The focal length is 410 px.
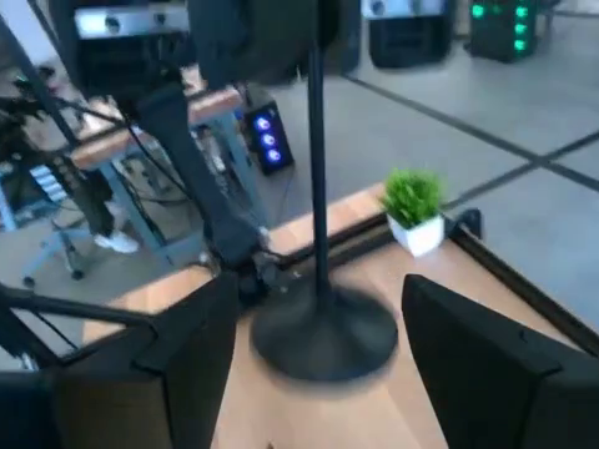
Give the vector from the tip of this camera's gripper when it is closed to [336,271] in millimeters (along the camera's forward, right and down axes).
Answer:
(637, 60, 68)

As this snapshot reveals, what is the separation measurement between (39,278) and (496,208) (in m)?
2.632

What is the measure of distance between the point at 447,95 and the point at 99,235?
8.569 feet

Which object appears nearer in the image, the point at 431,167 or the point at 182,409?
the point at 182,409

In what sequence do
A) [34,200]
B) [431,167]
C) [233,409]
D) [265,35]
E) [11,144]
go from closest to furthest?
[265,35] < [233,409] < [11,144] < [34,200] < [431,167]

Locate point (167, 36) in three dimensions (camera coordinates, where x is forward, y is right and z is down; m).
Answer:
(0.185, -0.061, -0.087)

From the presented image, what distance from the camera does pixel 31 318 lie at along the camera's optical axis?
66.6 cm

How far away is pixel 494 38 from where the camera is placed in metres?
3.318

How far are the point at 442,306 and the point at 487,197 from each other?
2.192 meters

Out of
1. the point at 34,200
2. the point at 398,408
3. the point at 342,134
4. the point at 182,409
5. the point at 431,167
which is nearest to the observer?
the point at 182,409

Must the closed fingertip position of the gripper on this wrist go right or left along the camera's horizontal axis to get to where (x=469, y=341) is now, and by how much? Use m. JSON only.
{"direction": "right", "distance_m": 0.024}

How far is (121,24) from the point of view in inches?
6.80

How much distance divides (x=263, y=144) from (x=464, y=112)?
55.31 inches

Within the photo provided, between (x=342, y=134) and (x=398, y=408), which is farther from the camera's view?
(x=342, y=134)

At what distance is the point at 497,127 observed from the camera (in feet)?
8.414

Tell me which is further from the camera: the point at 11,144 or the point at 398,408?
the point at 11,144

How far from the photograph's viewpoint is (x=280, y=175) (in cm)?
275.7

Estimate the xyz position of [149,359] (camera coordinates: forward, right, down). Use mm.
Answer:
(61, -23, 21)

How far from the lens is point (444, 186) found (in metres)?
2.234

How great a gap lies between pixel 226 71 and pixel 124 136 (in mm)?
1743

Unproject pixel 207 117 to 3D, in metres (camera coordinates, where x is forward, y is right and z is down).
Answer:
(1.765, -0.404, -0.469)

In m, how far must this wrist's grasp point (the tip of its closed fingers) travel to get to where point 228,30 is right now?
0.125

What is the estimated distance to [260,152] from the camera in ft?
8.901

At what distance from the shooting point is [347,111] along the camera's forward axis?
336.7 centimetres

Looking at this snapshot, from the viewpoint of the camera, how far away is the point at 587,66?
9.428ft

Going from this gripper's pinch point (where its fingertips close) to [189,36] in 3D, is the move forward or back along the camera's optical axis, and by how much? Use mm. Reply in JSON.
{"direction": "forward", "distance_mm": 73}

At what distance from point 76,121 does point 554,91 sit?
9.607ft
